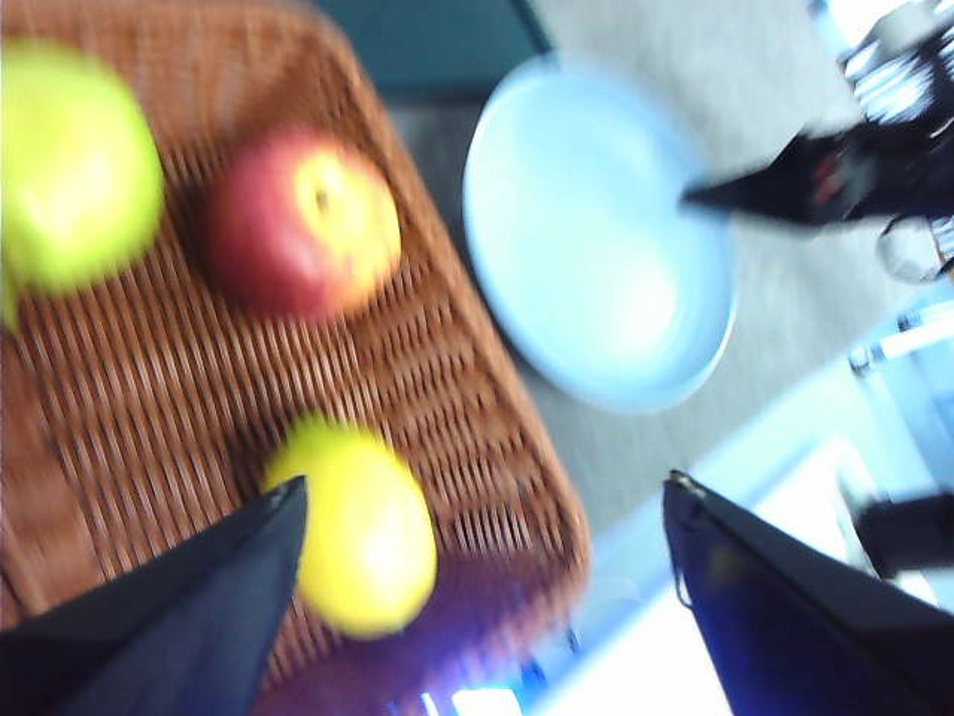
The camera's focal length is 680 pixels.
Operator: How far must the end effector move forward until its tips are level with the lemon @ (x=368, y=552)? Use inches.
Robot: 3.1 in along the approach axis.
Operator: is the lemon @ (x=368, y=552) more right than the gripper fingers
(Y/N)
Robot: N
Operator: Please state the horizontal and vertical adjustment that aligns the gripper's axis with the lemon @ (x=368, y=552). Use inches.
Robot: Move the gripper 1.6 in left and 2.8 in down.
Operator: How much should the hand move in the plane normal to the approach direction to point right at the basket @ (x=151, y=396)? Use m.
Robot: Go 0.129 m left and 0.033 m down.
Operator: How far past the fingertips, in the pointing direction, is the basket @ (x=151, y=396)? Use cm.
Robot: 12.4 cm more.
